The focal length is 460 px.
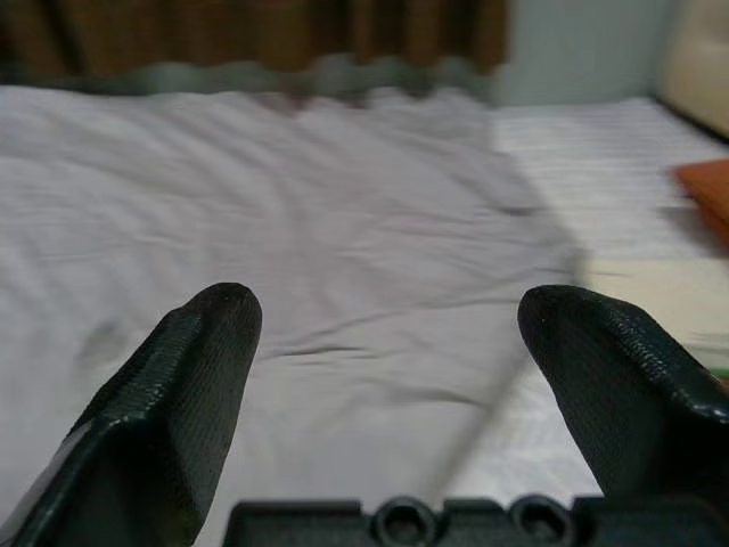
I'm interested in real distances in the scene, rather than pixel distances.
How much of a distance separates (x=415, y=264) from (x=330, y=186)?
26.0cm

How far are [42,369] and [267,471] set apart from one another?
10.66 inches

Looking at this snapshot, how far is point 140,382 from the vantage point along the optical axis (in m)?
0.063

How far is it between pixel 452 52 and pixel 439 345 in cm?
79.5

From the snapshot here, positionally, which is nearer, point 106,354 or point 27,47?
point 106,354

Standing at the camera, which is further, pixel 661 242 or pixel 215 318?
pixel 661 242

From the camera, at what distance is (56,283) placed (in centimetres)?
55.9

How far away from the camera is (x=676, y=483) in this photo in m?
0.061

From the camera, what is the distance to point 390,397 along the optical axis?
397 mm

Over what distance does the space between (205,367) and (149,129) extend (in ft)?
3.213

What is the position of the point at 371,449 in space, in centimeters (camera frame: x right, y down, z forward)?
(0.5, 14.2, 36.2)

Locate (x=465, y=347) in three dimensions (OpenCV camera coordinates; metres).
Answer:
(0.095, 0.073, 0.437)

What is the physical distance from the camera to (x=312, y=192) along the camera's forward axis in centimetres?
75.4

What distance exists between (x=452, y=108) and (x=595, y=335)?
38.46 inches

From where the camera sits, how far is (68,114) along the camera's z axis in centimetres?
95.9

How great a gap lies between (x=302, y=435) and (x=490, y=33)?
0.853 meters

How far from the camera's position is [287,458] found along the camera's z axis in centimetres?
35.7

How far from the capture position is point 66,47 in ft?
3.214

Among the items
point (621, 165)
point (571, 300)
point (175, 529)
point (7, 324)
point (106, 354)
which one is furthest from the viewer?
point (621, 165)

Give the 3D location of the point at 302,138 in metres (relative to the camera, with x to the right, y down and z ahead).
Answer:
(-0.123, -0.256, 0.899)

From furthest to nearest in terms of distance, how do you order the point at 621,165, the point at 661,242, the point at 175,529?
1. the point at 621,165
2. the point at 661,242
3. the point at 175,529

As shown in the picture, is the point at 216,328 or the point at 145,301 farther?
the point at 145,301

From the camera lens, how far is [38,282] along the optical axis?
0.561m
